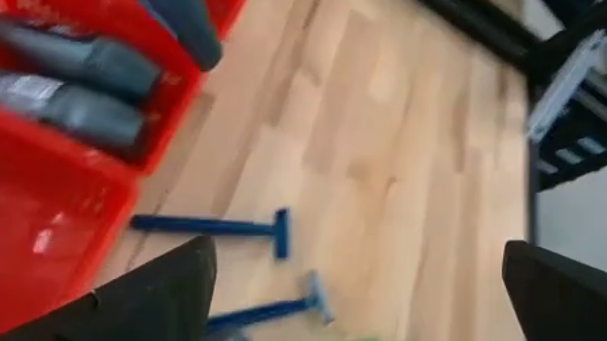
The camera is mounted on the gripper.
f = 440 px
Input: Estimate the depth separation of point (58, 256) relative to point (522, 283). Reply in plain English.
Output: From the viewpoint, point (58, 256) is farther than point (522, 283) by approximately 19 centimetres.
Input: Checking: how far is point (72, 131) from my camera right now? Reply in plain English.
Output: Along the camera's viewing axis, point (72, 131) is 27 centimetres out.
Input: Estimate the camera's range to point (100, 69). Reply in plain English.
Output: The distance from the camera to point (100, 69) is 29 centimetres.
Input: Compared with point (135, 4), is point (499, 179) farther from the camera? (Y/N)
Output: Y.
